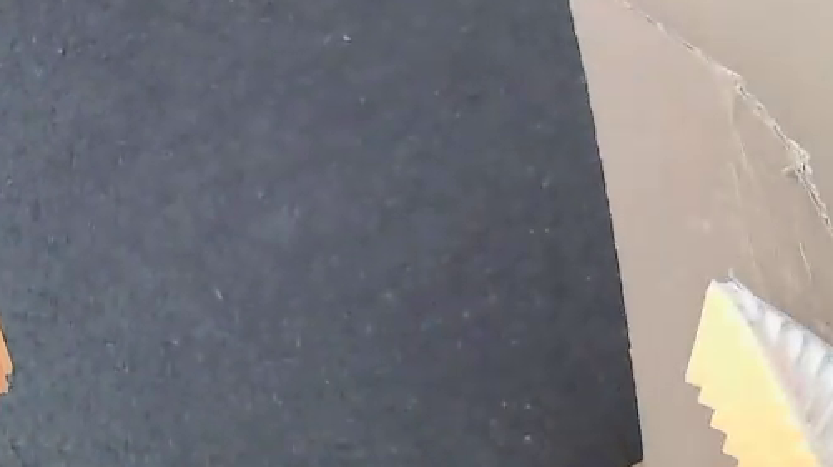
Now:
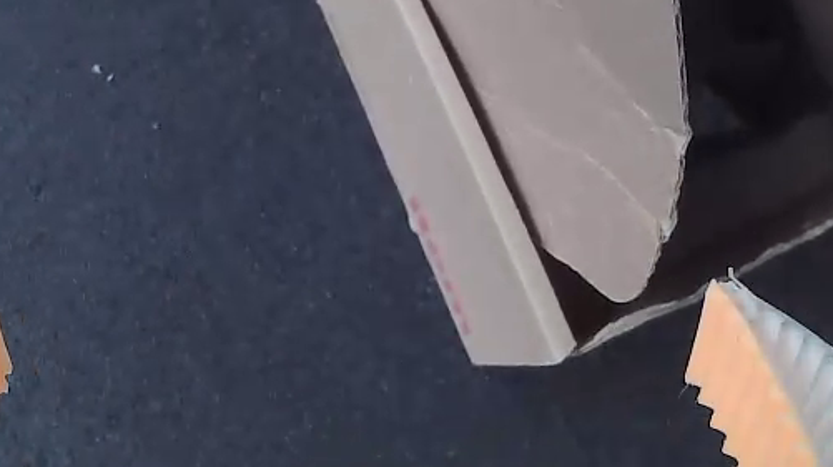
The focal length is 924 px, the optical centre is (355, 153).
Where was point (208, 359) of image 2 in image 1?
out of view
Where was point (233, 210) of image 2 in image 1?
out of view
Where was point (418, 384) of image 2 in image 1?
out of view
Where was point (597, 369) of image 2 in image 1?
out of view
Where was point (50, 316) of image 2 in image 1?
out of view
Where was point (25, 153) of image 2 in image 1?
out of view
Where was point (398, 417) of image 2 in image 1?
out of view
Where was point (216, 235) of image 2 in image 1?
out of view
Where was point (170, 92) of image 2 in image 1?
out of view
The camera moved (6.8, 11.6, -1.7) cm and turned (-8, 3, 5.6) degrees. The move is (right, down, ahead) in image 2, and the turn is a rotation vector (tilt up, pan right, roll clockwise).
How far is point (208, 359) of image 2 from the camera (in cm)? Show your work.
Match in image 1: out of view, so can't triangulate
Estimated depth ≈ 27.4 cm
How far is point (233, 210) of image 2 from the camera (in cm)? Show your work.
Match in image 1: out of view, so can't triangulate
Estimated depth ≈ 28.5 cm
